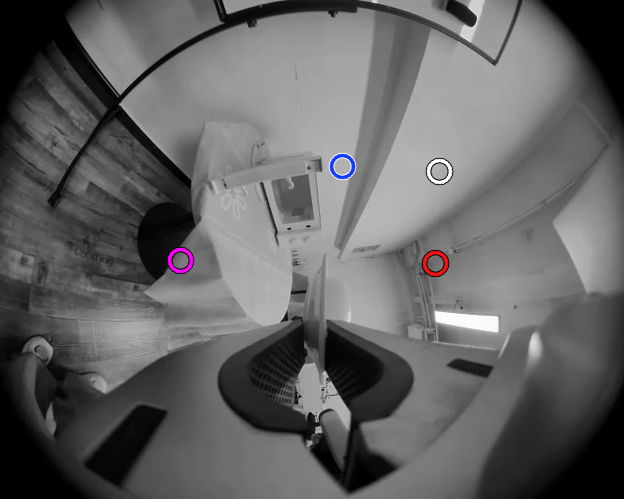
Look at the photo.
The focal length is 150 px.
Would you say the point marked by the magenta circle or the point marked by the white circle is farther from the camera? The point marked by the white circle.
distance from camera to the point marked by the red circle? 2.52m.
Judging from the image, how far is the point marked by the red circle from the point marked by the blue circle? 2.92m.
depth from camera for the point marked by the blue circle 1.03m.
